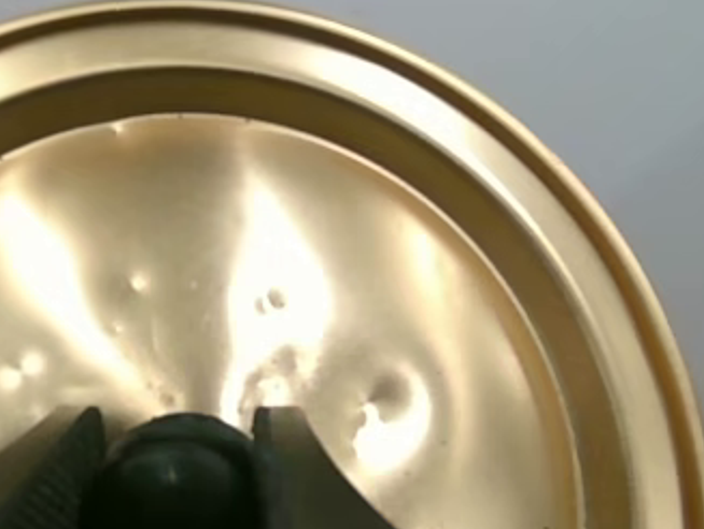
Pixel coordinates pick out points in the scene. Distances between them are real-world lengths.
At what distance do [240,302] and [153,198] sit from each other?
0.98 inches

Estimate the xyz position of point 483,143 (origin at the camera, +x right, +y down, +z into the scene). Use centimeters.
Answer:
(2.4, -2.2, 15.6)

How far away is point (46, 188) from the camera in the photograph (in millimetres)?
149

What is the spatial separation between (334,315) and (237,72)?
0.05 metres

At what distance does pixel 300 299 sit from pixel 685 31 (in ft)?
1.28

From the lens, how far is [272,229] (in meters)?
0.15

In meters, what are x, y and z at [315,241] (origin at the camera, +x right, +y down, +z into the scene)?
(-0.007, -0.004, 0.154)

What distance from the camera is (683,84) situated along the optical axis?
48.1 centimetres

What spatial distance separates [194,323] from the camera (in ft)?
0.48

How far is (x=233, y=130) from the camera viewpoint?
0.514 feet

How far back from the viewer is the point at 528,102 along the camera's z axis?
0.43m

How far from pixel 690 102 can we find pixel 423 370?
0.39 m

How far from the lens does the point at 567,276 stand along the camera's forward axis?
0.504ft

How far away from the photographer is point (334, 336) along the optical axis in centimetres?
15.1

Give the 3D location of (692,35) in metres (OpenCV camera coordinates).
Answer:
(0.184, -0.125, 0.468)

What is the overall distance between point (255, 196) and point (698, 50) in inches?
15.63

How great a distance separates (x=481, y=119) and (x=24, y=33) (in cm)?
8.5

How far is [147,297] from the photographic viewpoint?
0.480ft
